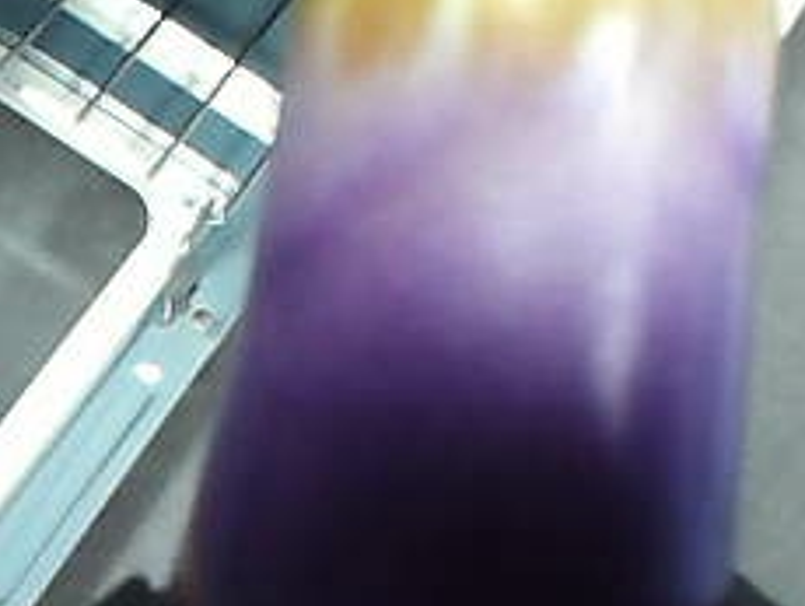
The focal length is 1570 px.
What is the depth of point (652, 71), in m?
0.100
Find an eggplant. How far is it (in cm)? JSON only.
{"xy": [453, 572], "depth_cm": 9.4}
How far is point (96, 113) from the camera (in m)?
0.478
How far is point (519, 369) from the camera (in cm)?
9.6
